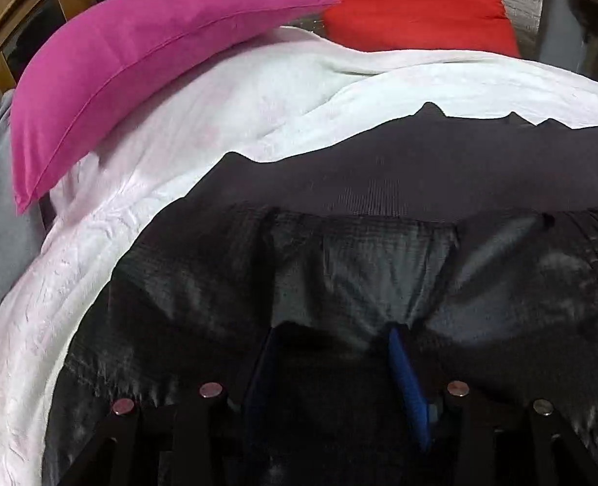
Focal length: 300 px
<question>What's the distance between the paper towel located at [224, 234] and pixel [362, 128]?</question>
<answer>I don't see the paper towel anywhere in the frame.</answer>
<question>Depth reading at the white blanket located at [214, 118]?</question>
<answer>29.5 centimeters</answer>
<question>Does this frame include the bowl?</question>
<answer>no</answer>
<question>what is distance between pixel [433, 436] and the shiny dark grey jacket located at [549, 292]</question>
<answer>7.8 centimeters</answer>
